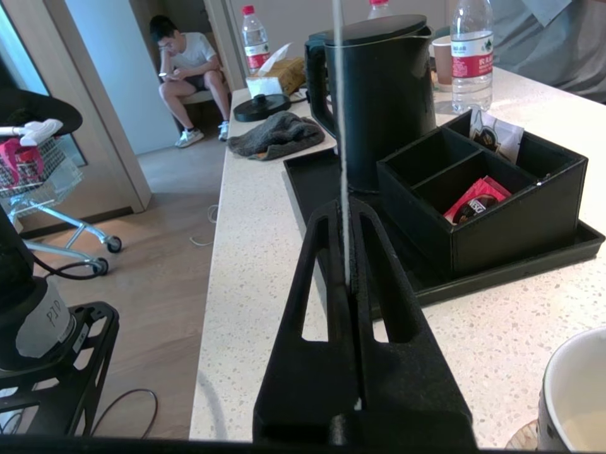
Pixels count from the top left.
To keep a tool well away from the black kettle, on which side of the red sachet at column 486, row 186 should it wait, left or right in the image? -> Right
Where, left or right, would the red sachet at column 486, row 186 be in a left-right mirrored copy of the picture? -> Left
